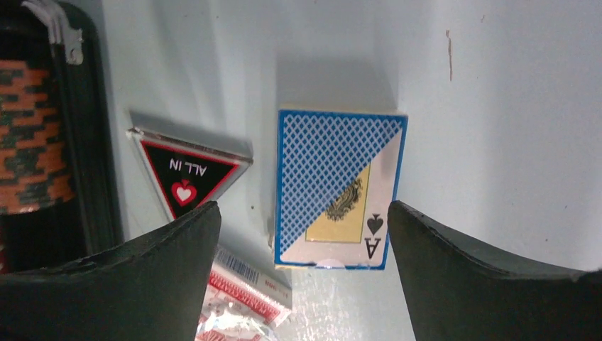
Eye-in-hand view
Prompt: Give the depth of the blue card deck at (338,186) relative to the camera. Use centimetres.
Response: I'd say 16.1 centimetres.

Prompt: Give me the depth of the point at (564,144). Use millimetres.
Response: Looks like 177 millimetres.

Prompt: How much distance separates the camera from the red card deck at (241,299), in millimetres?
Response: The red card deck at (241,299) sits about 187 millimetres away.

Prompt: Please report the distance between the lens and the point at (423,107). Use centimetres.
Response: The point at (423,107) sits about 17.0 centimetres away.

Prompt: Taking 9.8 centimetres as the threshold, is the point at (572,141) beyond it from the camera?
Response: yes

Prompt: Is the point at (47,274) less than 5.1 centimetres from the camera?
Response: no

